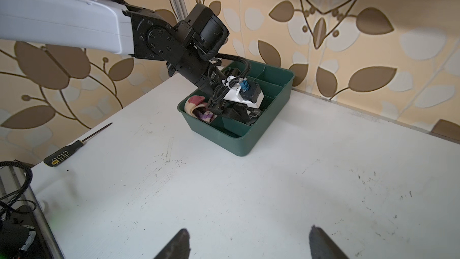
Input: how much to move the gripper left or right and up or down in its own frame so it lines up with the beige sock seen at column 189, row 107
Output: 6.2 in to the left; 1.8 in down
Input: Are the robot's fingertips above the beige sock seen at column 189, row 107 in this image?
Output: no
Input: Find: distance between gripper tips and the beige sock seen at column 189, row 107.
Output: approximately 16.7 in
